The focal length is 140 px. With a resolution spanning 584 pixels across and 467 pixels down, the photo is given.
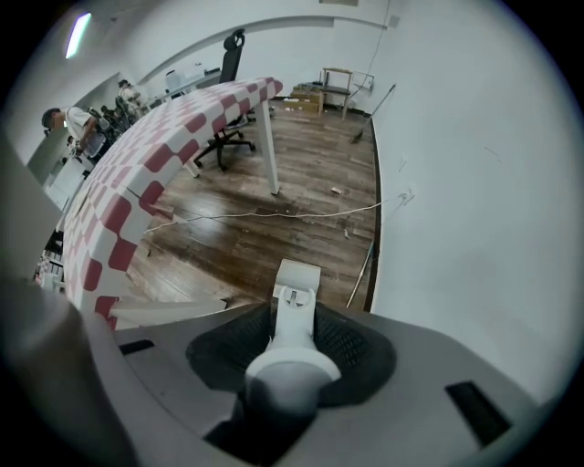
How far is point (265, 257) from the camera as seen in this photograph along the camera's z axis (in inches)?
33.66

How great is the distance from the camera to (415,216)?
0.50m

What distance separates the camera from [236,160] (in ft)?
4.01

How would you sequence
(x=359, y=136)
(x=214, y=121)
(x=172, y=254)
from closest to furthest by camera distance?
1. (x=214, y=121)
2. (x=172, y=254)
3. (x=359, y=136)

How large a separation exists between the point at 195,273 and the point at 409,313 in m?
1.18

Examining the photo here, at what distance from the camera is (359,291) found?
0.75 m

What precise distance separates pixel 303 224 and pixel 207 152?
1280mm

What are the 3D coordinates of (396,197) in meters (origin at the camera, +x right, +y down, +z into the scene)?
(0.630, -0.235, 0.695)

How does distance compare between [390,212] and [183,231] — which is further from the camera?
[183,231]

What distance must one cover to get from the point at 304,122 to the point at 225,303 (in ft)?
6.92

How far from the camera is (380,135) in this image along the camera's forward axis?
1107 mm

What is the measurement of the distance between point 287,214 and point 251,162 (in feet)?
2.29

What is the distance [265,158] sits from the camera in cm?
74.4

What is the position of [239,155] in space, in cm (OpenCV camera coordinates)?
(-53.3, -83.8, 125.6)

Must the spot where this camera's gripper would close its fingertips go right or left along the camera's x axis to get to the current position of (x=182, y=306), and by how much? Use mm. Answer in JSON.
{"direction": "left", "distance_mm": 408}

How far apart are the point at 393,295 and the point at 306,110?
8.135 ft

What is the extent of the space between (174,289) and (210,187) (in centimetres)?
89.1

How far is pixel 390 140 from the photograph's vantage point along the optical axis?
86.5cm

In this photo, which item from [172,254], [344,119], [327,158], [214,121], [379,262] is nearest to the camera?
[214,121]

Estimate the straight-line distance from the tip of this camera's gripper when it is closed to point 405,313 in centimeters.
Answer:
57.6

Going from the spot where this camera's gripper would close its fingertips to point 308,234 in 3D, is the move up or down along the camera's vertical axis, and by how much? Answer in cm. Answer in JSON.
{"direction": "up", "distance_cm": 6.5}

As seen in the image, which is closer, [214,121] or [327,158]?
[214,121]

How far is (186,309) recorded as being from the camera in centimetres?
41.6

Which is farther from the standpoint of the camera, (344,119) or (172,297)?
(344,119)

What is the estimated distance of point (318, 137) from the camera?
1341 millimetres

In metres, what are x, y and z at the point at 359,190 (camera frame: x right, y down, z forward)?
(0.556, -0.383, 1.037)

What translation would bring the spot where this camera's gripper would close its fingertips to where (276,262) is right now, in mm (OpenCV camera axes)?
(-87, 105, 735)
